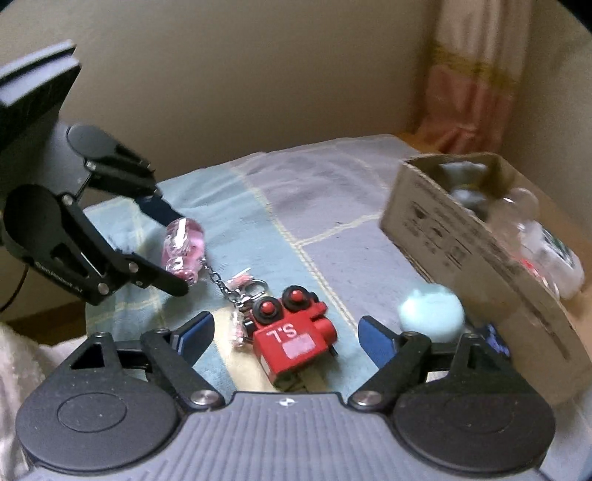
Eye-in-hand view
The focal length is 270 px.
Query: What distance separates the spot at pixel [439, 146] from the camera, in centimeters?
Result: about 59.2cm
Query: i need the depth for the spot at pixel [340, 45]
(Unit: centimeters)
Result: about 45.1cm
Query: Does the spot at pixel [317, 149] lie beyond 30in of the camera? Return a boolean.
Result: false
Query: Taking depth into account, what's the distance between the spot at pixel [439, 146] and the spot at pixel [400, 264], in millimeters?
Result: about 543mm
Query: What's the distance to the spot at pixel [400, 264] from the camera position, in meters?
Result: about 0.234m
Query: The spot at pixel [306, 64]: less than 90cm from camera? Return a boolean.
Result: true
